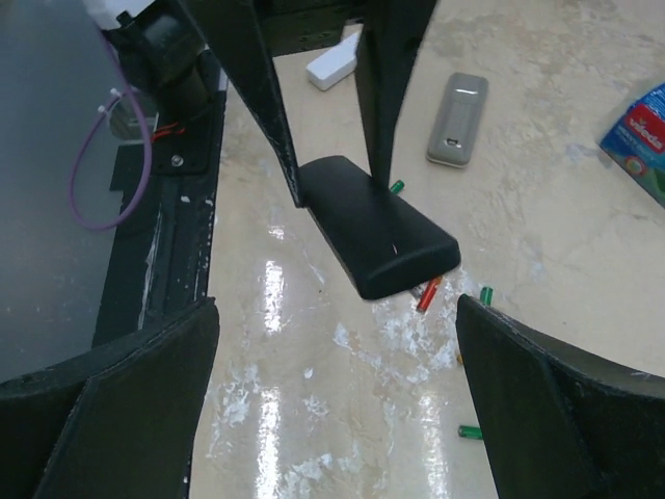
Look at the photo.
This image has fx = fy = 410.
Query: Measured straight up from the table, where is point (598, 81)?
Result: Approx. 0 millimeters
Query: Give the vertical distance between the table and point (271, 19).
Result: Approx. 286 millimeters
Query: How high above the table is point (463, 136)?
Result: Approx. 21 millimeters
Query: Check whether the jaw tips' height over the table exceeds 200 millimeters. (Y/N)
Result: Y
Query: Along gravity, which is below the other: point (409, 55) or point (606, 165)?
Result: Point (606, 165)
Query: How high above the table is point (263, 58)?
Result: Approx. 294 millimeters
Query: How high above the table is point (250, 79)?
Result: Approx. 286 millimeters
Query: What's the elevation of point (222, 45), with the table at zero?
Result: Approx. 303 millimeters
